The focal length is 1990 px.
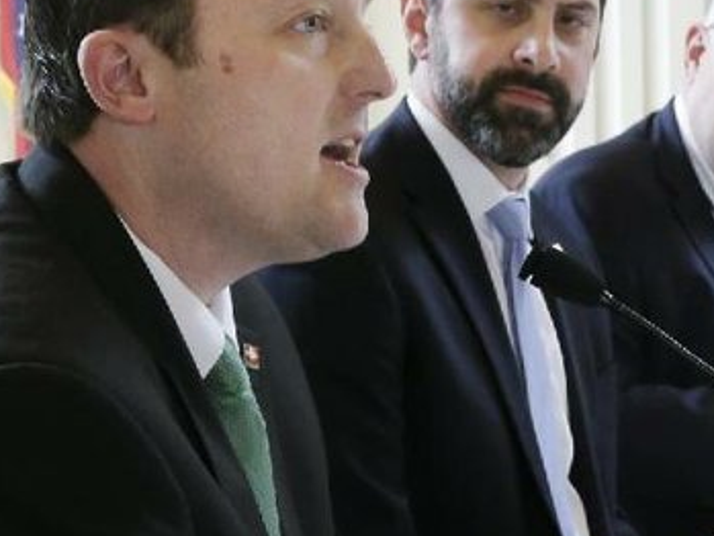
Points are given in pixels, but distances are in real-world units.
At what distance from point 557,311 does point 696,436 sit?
0.37 metres

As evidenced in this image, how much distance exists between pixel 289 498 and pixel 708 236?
1.32 m

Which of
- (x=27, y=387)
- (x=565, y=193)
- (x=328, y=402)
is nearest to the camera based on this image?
(x=27, y=387)

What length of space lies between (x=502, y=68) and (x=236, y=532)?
42.5 inches

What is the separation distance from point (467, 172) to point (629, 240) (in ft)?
1.71

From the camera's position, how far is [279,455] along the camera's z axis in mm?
1364

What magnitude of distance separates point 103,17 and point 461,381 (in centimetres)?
72

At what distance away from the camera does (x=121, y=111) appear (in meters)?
1.23

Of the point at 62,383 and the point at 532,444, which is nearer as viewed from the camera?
the point at 62,383

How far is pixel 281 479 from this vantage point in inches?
52.5

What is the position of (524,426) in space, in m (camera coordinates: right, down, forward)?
(0.16, 0.15, 1.89)

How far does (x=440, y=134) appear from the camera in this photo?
2.05m

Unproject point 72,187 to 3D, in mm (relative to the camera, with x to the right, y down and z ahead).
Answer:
(-165, -47, 1186)

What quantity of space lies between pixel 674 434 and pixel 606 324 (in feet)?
0.69

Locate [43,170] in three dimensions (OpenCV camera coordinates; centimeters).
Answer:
(-18, -6, 120)

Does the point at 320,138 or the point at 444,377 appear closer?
the point at 320,138

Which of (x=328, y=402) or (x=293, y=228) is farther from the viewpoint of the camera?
(x=328, y=402)

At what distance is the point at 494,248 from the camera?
1.99 meters

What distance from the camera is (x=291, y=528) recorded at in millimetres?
1293

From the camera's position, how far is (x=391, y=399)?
183cm

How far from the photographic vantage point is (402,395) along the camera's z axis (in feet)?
6.08

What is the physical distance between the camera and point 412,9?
219cm

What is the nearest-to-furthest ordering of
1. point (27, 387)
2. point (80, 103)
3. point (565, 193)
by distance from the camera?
point (27, 387) < point (80, 103) < point (565, 193)
